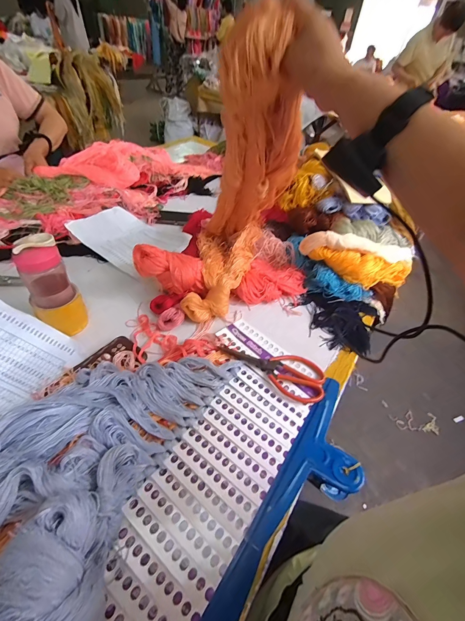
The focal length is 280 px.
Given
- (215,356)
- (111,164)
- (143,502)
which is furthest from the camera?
(111,164)

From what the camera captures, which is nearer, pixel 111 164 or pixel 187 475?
pixel 187 475

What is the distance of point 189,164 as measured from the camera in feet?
3.93

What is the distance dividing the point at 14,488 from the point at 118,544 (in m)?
0.14

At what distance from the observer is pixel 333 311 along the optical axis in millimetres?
649

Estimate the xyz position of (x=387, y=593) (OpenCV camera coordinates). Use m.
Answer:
(0.105, 0.191, 0.193)

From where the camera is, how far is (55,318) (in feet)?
1.74

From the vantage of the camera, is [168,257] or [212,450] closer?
[212,450]

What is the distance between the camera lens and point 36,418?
1.276 ft

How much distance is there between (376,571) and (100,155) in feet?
3.88

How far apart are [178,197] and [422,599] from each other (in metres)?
1.07

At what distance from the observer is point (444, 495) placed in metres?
0.20

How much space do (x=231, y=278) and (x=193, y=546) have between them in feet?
1.51

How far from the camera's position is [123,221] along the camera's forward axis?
2.739ft

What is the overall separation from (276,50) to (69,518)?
55.9 cm

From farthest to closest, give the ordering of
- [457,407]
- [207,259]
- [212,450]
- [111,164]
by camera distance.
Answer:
[457,407] > [111,164] > [207,259] > [212,450]

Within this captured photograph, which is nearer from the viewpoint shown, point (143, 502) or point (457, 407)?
point (143, 502)

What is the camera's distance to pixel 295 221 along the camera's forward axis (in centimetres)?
75.7

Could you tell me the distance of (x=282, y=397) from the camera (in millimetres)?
503

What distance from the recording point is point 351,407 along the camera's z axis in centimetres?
124.7

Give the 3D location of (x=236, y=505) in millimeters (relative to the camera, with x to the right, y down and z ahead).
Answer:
(6, 263, 384)

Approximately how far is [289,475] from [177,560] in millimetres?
177

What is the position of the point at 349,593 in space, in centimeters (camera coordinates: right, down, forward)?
(8.6, 20.8, 20.9)
